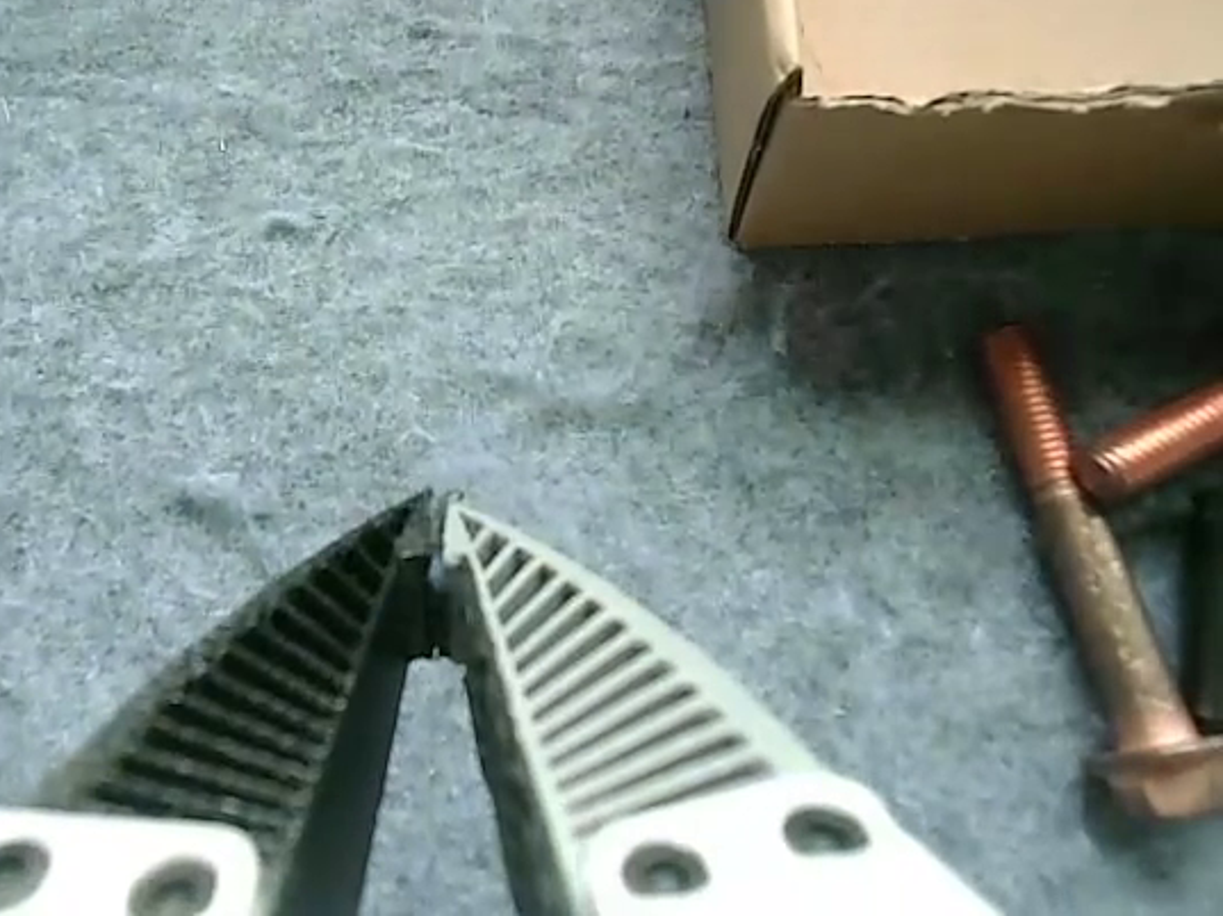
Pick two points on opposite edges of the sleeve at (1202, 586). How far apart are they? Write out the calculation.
Actual span ≈ 3.4 cm
Edges: (1202, 491), (1202, 728)
Apparent span = 728 − 491 = 237 px
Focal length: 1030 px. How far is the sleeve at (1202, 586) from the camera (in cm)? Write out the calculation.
Depth = focal length × actual span ÷ apparent span = 1030 × 3.4 ÷ 237 = 14.8 cm
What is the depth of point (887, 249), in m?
0.18
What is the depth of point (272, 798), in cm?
8.3
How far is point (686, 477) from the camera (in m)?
0.17
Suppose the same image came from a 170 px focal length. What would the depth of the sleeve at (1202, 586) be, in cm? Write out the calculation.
Depth = focal length × actual span ÷ apparent span = 170 × 3.4 ÷ 237 = 2.4 cm
